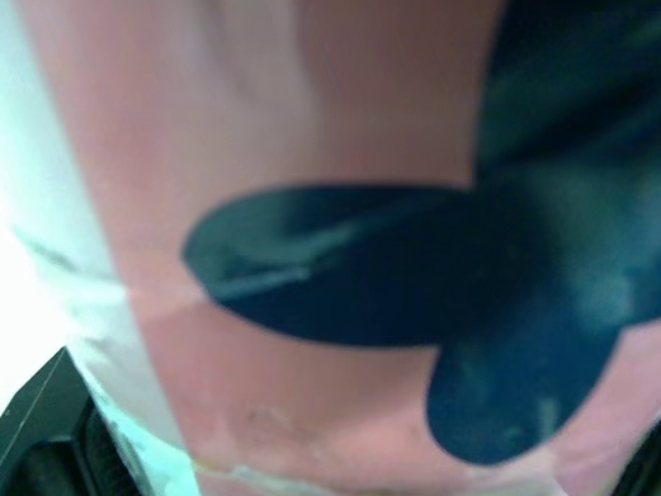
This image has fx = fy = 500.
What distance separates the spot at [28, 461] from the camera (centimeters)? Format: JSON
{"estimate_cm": 5.7}

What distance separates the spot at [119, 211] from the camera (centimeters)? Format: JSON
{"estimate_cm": 4.5}

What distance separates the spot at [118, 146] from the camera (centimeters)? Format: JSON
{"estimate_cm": 4.2}

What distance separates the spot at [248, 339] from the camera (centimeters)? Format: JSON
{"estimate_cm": 4.9}

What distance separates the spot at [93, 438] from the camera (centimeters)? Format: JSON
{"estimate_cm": 6.1}

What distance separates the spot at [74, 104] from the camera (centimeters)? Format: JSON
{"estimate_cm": 4.1}

